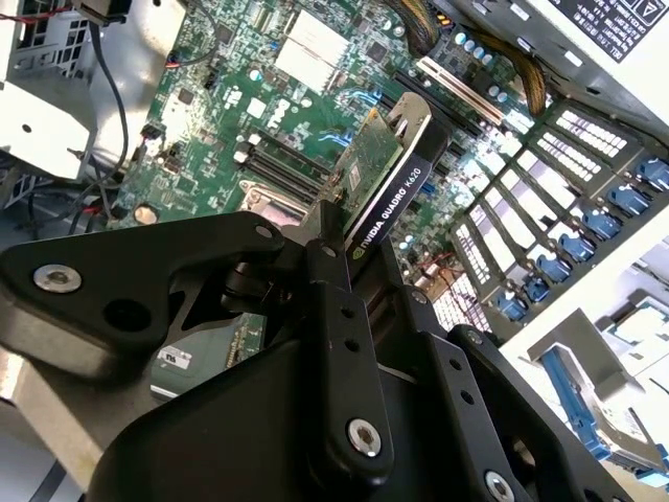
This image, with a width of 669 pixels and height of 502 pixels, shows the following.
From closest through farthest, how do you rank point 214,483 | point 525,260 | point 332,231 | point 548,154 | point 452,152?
point 214,483
point 332,231
point 525,260
point 548,154
point 452,152

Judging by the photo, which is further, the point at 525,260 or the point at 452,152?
the point at 452,152

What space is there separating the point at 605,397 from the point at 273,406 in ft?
1.266

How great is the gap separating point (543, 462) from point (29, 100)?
1.070 feet

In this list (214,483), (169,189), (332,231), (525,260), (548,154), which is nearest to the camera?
(214,483)

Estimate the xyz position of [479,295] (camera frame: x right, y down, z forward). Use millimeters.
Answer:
(113, 35, 321)

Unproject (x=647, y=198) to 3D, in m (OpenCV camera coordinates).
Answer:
(0.188, -0.031, 0.245)

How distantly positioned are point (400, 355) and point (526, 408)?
1.18 inches

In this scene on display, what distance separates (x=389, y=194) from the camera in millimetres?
128

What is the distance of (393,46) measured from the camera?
31.5 cm

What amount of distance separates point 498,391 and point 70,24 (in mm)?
360

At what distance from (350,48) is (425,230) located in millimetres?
178

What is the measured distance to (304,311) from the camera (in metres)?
0.096

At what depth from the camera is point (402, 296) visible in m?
0.117

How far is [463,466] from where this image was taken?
65 millimetres

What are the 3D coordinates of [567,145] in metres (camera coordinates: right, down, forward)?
(0.175, -0.078, 0.307)

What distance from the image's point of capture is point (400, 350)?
0.338ft

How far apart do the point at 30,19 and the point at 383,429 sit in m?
0.309

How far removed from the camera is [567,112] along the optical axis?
32.3 centimetres

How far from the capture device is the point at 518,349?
0.279 metres

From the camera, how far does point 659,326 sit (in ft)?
1.528

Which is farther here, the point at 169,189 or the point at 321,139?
the point at 169,189

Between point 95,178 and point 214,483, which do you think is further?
point 95,178
